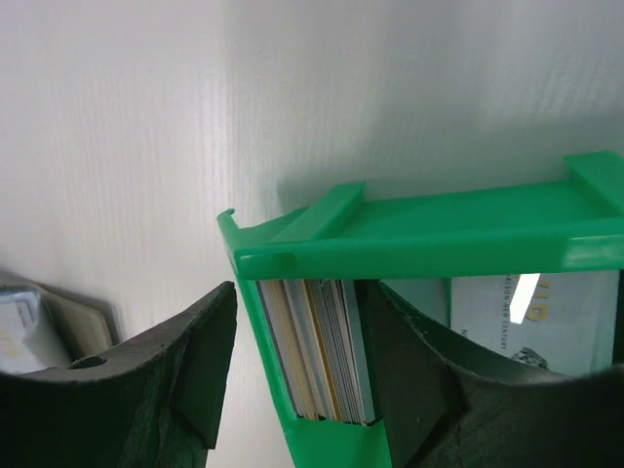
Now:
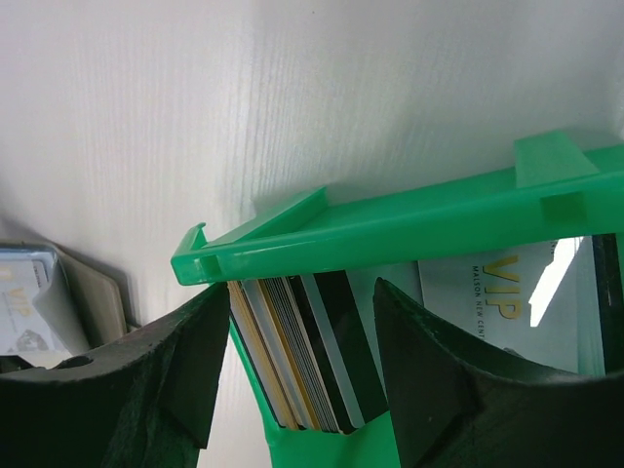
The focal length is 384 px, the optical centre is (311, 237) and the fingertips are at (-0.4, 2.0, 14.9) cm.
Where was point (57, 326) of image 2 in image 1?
[47, 363]
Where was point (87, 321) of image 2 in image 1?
[76, 355]
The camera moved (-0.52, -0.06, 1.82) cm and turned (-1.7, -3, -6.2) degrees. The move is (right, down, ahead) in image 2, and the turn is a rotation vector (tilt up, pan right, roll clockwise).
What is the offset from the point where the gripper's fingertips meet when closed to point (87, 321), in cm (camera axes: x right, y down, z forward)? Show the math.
In image 1: (76, 355)
Lens distortion: small
With the camera's turn undone = (76, 355) rotated by (1.7, 3, 6.2) degrees = (94, 315)
Parallax in x = 94 − 87 = 7 px, too small to triangulate
Depth by eye ≈ 29.2 cm
Right of the camera ≈ -17.3 cm
Down from the camera ≈ 6.5 cm
From the fingertips = (right, down, depth) − fingertips = (-17.3, 6.5, 29.2) − (-0.4, 2.0, 14.9) = (-16.9, 4.5, 14.3) cm
Between the fingers? no
